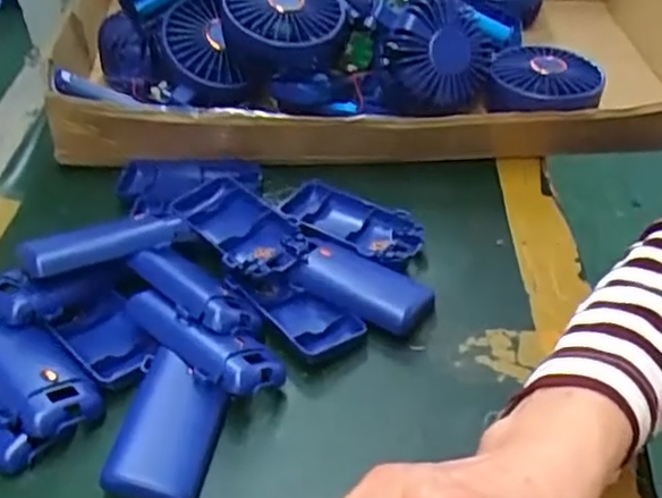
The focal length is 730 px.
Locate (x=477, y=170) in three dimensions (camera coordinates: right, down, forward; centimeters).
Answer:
(11.2, -6.0, 55.5)

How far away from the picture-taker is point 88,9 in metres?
0.664

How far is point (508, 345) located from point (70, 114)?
13.28 inches

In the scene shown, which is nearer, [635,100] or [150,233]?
[150,233]

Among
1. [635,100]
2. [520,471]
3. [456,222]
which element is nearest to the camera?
[520,471]

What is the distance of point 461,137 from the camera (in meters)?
0.525

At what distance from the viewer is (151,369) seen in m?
0.377

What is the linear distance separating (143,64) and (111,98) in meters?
0.121

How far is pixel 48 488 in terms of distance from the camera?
336mm

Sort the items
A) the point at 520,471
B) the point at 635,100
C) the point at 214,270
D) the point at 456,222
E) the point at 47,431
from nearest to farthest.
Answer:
the point at 520,471 < the point at 47,431 < the point at 214,270 < the point at 456,222 < the point at 635,100

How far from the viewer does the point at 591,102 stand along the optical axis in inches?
21.57

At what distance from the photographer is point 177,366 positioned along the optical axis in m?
0.370

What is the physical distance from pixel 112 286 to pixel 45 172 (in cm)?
16.4

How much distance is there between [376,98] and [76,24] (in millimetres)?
264

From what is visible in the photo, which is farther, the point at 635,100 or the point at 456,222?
the point at 635,100

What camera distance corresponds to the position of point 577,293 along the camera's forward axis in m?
0.441

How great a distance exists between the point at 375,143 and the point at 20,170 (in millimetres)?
256

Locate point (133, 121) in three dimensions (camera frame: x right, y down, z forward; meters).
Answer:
(-0.136, -0.087, 0.510)

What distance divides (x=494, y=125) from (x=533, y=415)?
28.9 centimetres

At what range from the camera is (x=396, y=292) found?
419mm

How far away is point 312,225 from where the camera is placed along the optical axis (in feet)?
1.549

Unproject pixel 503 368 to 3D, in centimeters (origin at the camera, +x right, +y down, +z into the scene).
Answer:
(9.6, 6.6, 39.9)

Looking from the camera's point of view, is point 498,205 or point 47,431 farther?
point 498,205
